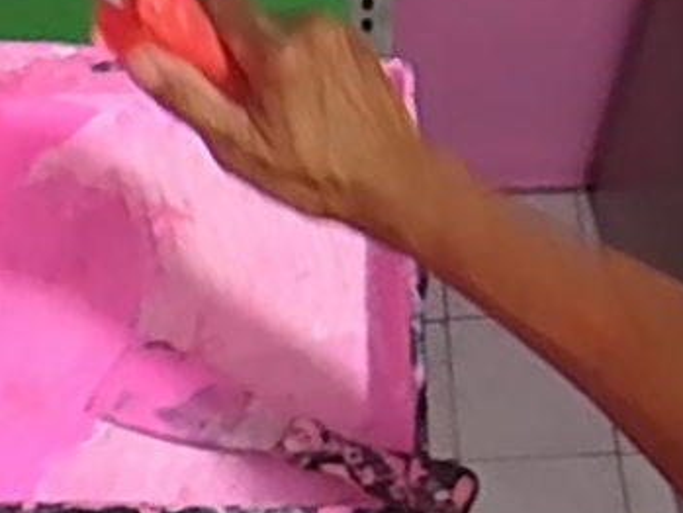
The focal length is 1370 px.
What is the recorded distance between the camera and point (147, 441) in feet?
2.287

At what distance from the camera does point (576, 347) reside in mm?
499

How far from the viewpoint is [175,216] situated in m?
0.774

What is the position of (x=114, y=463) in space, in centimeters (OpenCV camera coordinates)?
(-11.2, 10.2, 69.4)

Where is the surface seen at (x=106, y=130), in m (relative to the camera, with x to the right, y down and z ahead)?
(-0.136, -0.074, 0.797)

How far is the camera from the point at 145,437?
0.698 m

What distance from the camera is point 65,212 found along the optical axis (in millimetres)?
769

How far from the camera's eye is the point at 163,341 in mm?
732

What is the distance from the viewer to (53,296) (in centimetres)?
73.9

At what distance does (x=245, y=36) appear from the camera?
1.801ft

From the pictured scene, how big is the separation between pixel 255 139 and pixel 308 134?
21 millimetres

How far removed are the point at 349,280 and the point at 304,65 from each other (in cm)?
22.0

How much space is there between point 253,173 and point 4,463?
0.235 metres

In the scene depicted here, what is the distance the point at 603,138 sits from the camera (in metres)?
2.810

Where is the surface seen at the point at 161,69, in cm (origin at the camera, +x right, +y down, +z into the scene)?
(-7.1, -7.4, 53.7)
